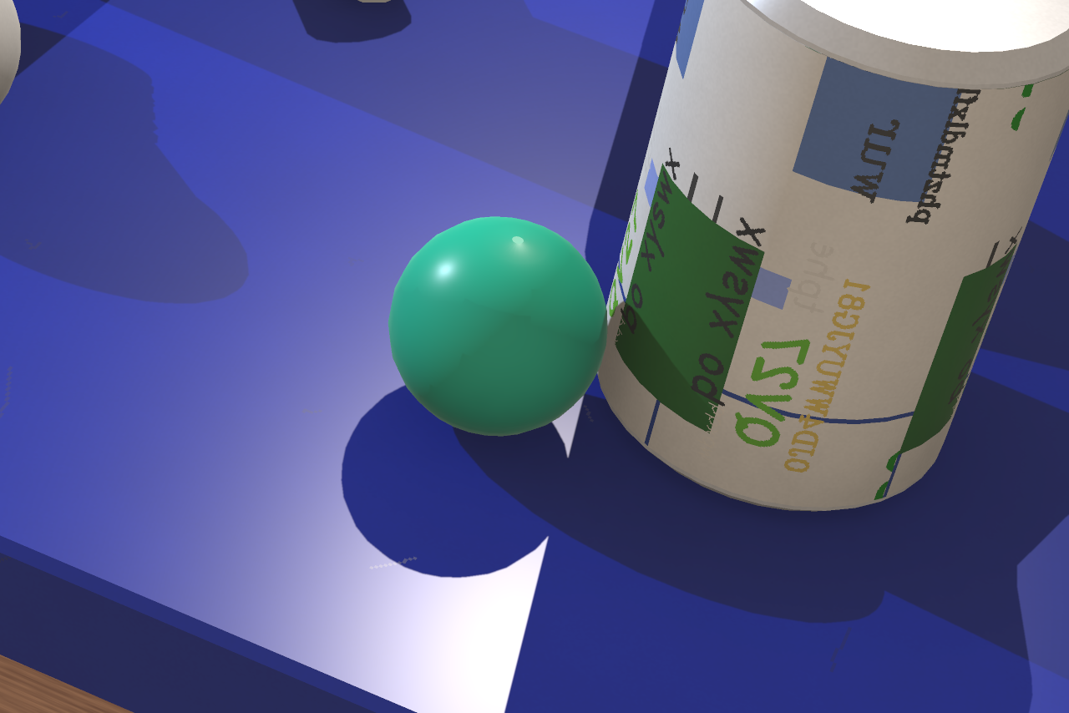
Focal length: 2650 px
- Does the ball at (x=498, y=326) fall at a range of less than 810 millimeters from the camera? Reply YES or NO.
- YES
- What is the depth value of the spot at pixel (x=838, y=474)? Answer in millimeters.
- Measured from the camera, the spot at pixel (x=838, y=474) is 514 millimeters away.
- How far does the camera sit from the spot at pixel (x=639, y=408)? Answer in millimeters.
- In camera coordinates, the spot at pixel (x=639, y=408) has a depth of 523 millimeters.
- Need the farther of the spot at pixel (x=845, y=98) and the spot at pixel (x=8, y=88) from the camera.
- Of the spot at pixel (x=845, y=98) and the spot at pixel (x=8, y=88), the one with the larger depth is the spot at pixel (x=8, y=88).
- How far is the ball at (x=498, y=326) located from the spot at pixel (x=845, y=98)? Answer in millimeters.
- A string stretched from the ball at (x=498, y=326) to the spot at pixel (x=845, y=98) would measure 81 millimeters.
